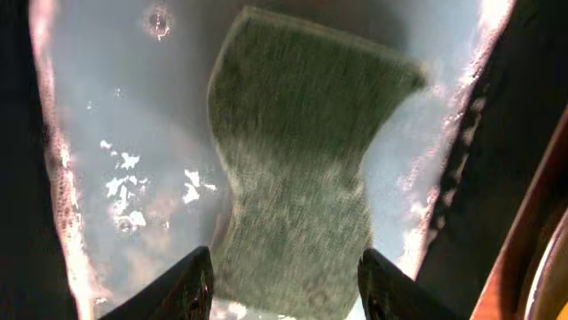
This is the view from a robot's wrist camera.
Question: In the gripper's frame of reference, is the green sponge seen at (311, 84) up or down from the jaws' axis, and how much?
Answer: 51 mm up.

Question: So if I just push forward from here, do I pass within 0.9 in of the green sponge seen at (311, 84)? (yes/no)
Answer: No.

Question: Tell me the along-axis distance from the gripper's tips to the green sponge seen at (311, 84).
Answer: 32 mm.

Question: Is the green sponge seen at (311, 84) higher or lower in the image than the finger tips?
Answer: Higher.

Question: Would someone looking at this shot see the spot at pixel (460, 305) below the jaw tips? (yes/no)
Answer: Yes.

